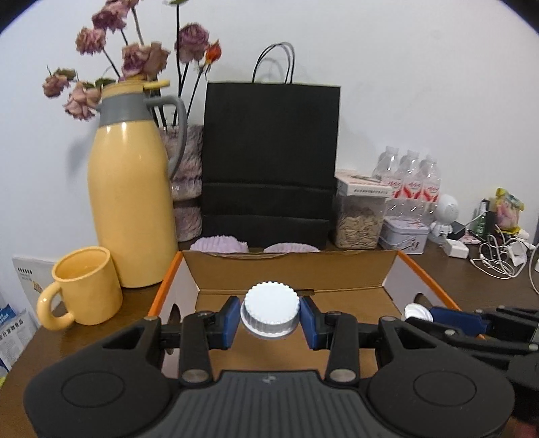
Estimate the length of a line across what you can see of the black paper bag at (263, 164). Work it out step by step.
Physical span: about 25.1 cm
Edges: (201, 162), (335, 167)
Span in pixels = sqrt((335 - 201)^2 + (167 - 162)^2) = 134 px
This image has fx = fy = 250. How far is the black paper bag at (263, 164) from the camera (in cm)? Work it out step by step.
Distance = focal length * physical span / span in pixels = 250 * 25.1 / 134 = 46.8 cm
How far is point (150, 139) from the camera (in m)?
0.308
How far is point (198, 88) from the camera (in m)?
0.470
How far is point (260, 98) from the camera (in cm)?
40.2
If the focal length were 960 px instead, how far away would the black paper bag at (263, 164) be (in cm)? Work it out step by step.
Distance = focal length * physical span / span in pixels = 960 * 25.1 / 134 = 179.8 cm
